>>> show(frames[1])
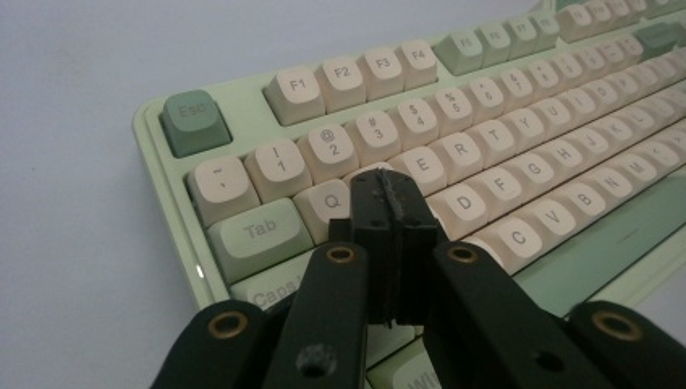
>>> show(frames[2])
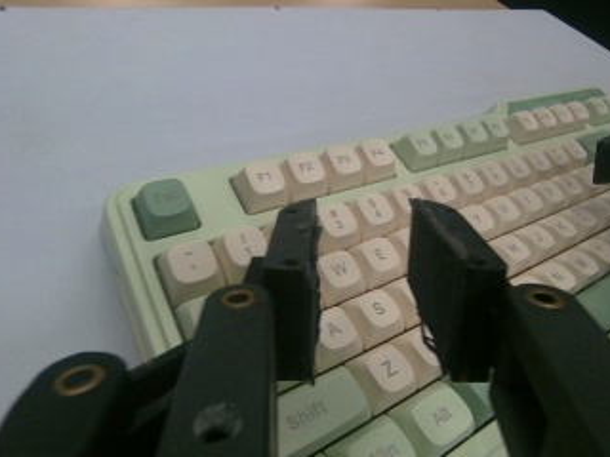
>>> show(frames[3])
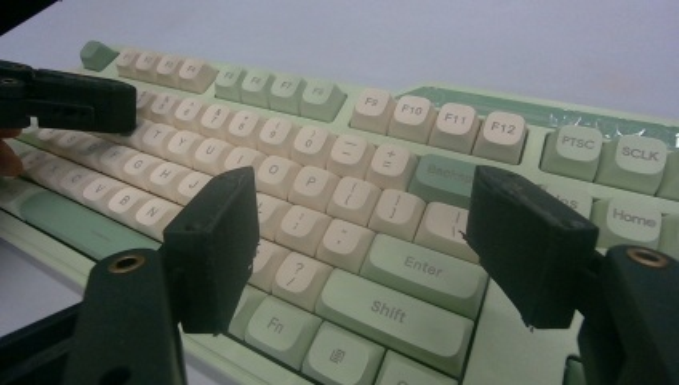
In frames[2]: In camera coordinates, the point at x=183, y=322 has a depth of 5 in.
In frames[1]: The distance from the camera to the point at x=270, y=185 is 4 in.
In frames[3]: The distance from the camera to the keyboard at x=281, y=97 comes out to 7 in.
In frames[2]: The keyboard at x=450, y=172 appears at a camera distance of 8 in.
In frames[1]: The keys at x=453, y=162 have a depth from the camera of 5 in.
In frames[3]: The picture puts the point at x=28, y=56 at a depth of 13 in.
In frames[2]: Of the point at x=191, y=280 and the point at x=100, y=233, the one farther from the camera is the point at x=100, y=233.
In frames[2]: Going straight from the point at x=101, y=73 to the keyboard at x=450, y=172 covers 8 in.
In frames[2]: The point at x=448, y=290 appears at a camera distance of 3 in.
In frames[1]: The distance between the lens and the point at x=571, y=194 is 5 in.
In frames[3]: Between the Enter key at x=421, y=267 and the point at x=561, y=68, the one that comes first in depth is the Enter key at x=421, y=267.
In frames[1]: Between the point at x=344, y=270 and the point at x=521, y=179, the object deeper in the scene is the point at x=521, y=179.
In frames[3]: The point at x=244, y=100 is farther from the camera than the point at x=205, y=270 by 5 in.
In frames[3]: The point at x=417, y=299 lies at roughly 5 in from the camera.
